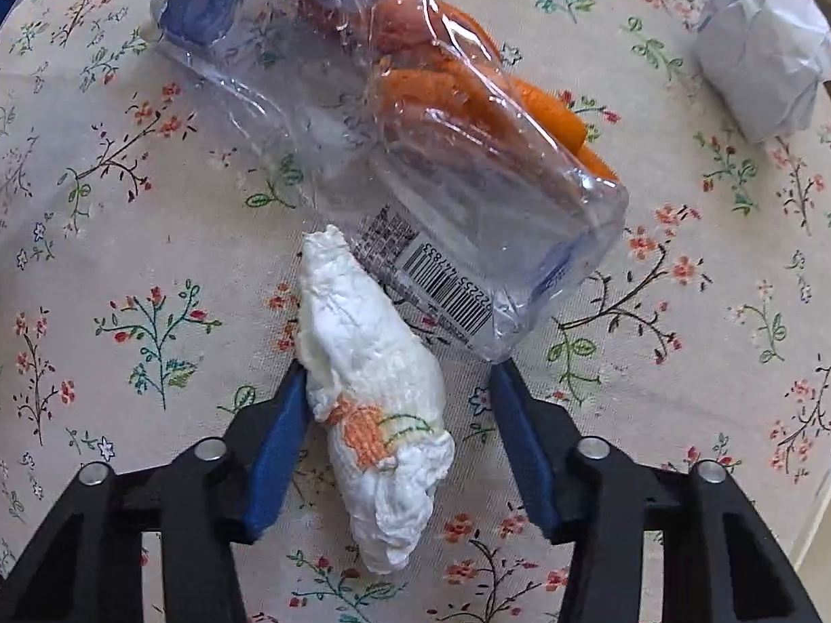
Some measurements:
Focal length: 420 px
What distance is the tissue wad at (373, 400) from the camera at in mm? 95 millimeters
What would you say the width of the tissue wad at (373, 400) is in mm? 34 millimeters
